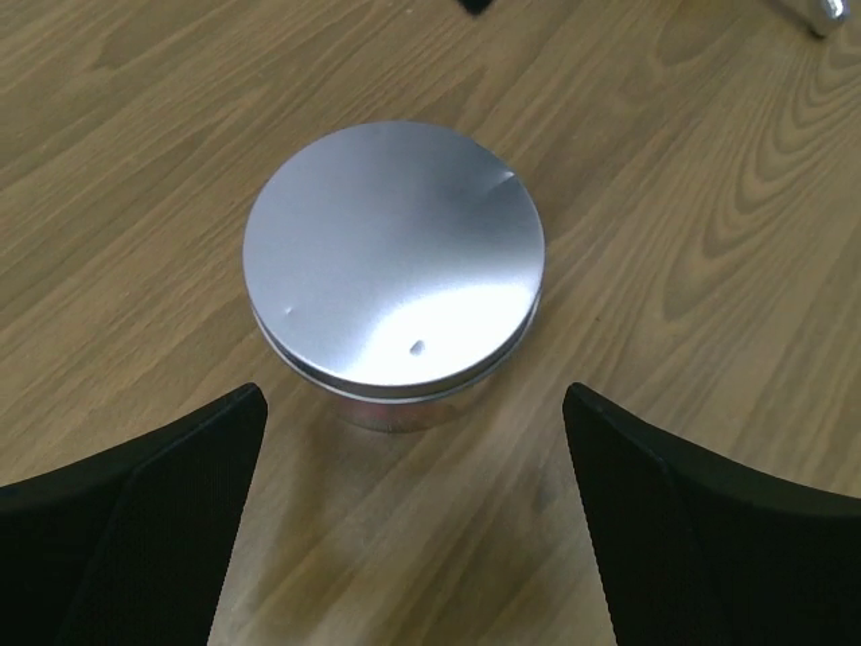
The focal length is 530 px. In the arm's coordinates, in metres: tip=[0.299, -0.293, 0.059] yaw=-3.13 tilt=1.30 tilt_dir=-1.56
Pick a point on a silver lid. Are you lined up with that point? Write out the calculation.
Silver lid: pixel (393, 255)
Where the gripper would land if lowered straight down: (411, 395)
Error right in the picture ≈ -0.005 m
Error up in the picture ≈ 0.030 m
Picture right, in the arm's axes = (cos(yaw), sin(yaw)) = (cos(-3.13), sin(-3.13)) = (-1.000, -0.012)
Picture up, in the arm's axes = (-sin(yaw), cos(yaw)) = (0.012, -1.000)
Move = error right * picture right + error up * picture up = -0.005 * (-1.000, -0.012) + 0.030 * (0.012, -1.000) = (0.005, -0.030) m
New position = tip + move = (0.299, -0.293) + (0.005, -0.030) = (0.304, -0.323) m
Length of the move = sqrt(0.005^2 + (-0.030)^2) = 0.030 m
Lined up (within 0.02 m)? 0.030 >= 0.02, so no
